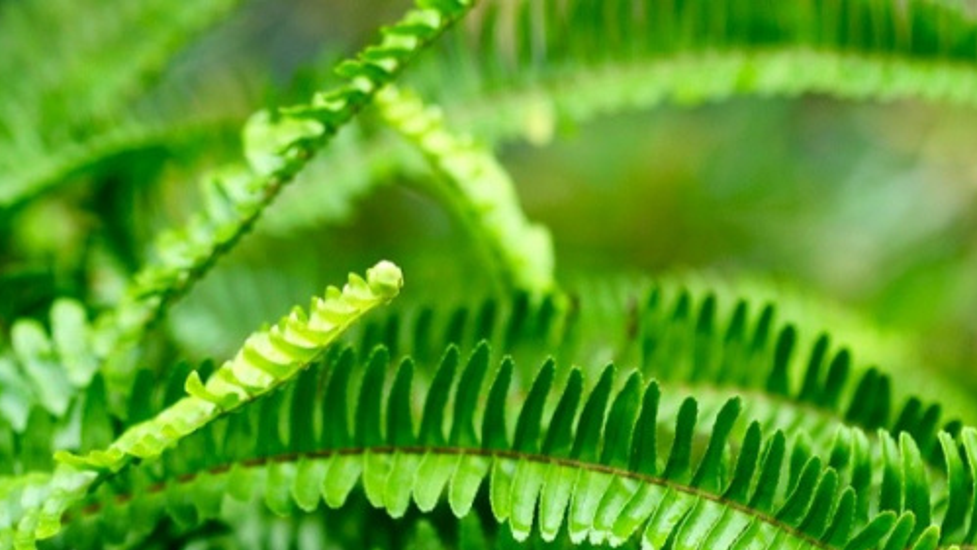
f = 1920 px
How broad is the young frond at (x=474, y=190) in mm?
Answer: 23
